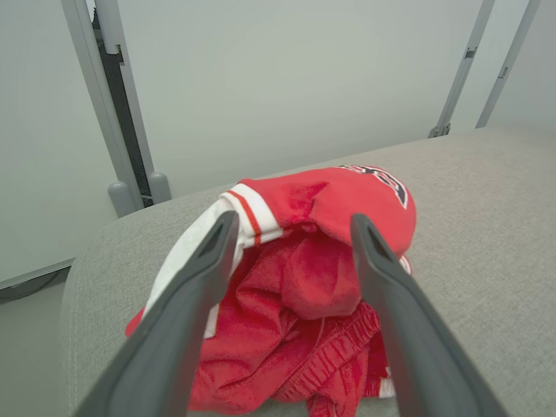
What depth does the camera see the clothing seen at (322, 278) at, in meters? Roughly 0.135 meters from the viewpoint.
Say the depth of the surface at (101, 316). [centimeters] It's 26.1 centimeters away.
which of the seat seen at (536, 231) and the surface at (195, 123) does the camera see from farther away The surface at (195, 123), it's more distant.
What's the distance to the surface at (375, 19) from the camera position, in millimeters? Roughly 683 millimeters from the viewpoint.
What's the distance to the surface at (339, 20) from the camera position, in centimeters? Depth: 64.0 centimeters.
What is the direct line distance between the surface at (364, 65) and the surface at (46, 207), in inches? Estimated: 31.9 inches.
